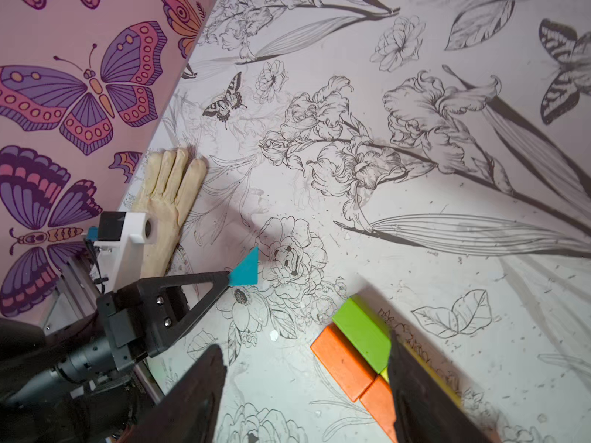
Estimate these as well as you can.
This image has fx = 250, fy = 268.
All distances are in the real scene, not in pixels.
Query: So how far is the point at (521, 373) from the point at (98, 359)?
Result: 36.6cm
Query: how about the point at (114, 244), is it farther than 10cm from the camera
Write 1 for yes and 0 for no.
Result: 1
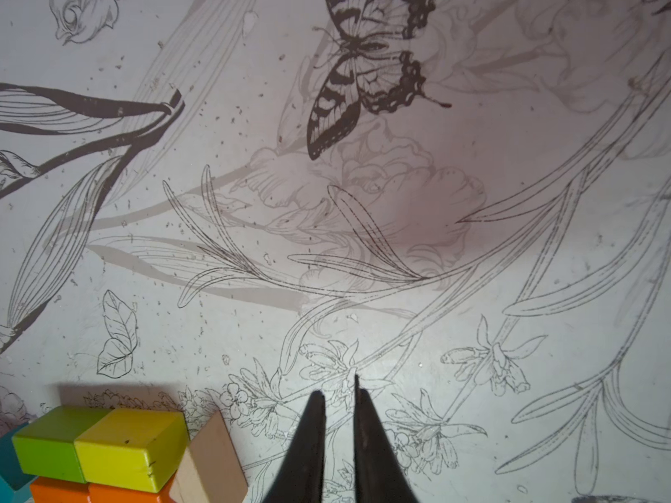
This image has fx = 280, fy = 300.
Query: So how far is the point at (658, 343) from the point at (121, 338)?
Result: 29.7cm
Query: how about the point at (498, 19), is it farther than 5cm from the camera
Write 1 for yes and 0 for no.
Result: 1
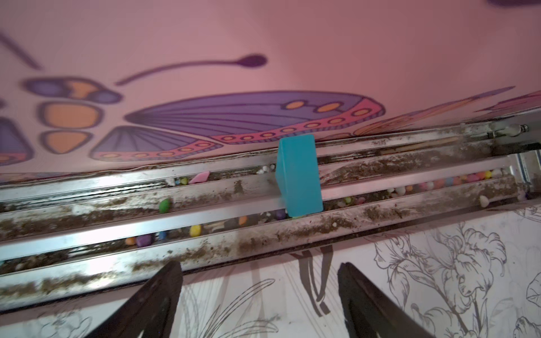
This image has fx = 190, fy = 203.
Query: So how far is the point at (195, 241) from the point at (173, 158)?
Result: 6.2cm
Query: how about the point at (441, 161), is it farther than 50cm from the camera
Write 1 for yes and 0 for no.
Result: 0
